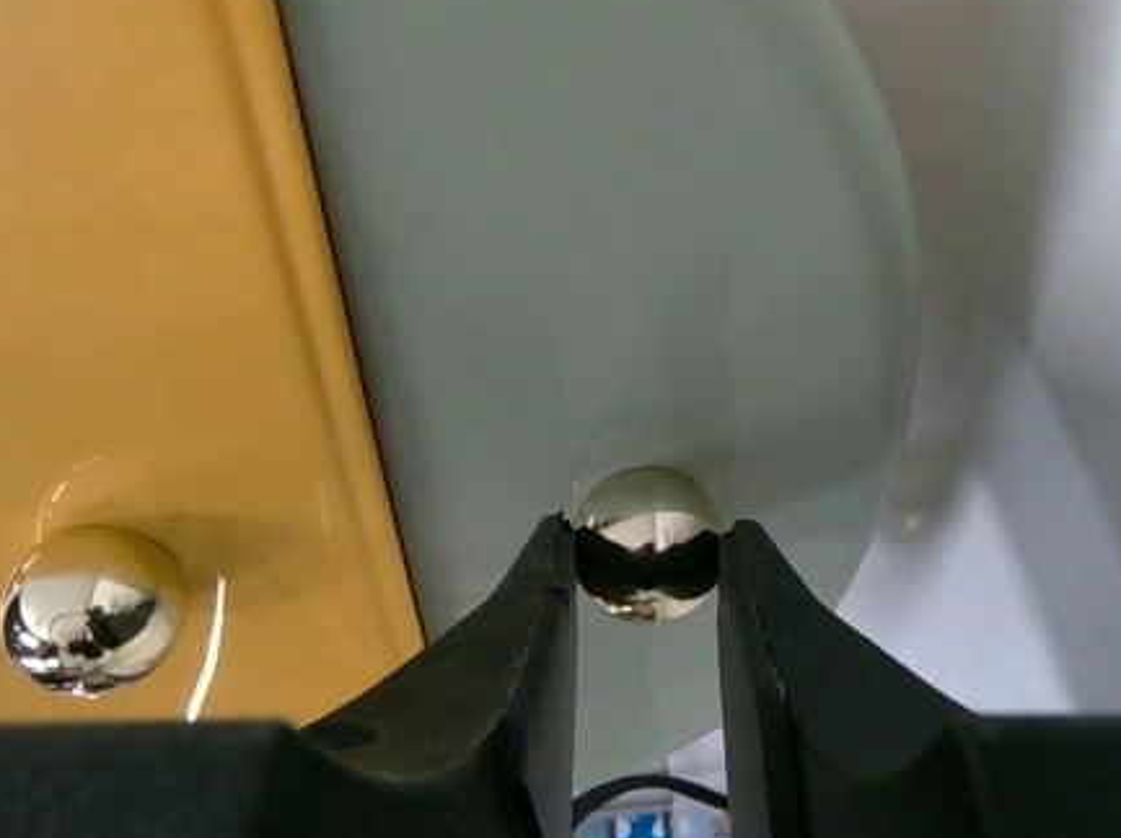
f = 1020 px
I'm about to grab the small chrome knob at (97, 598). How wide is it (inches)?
0.9
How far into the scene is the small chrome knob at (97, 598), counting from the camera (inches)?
5.2
